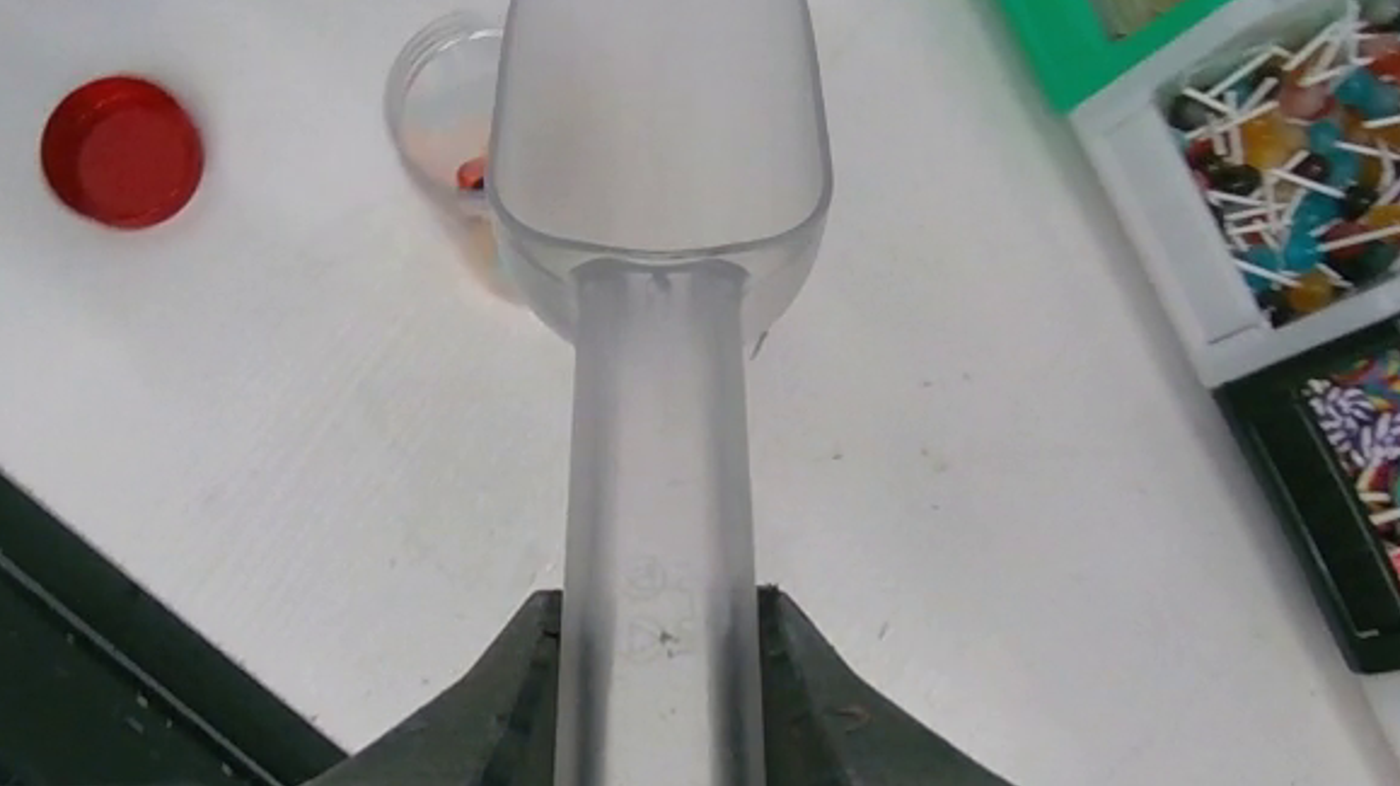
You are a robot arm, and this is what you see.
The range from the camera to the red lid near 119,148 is 44.3 centimeters.
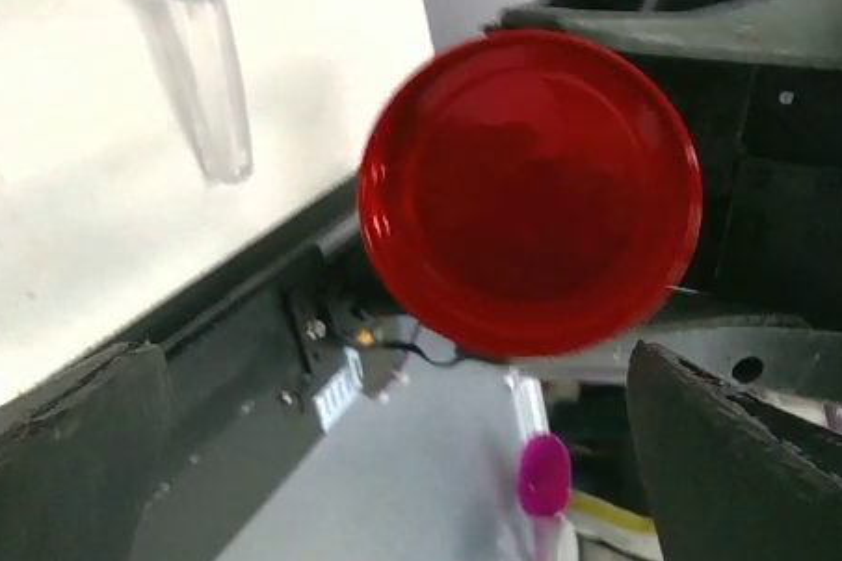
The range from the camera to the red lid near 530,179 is 16.9 centimeters.
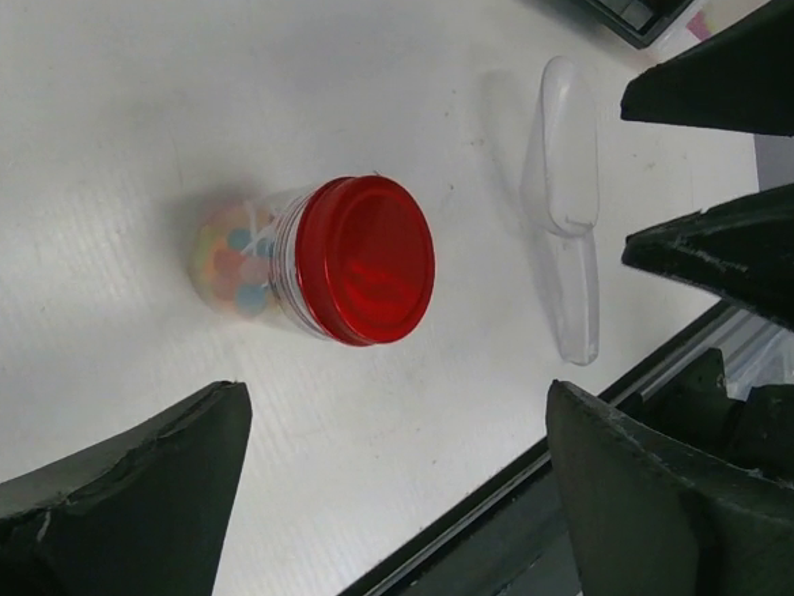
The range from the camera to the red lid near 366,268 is 21.3 centimeters.
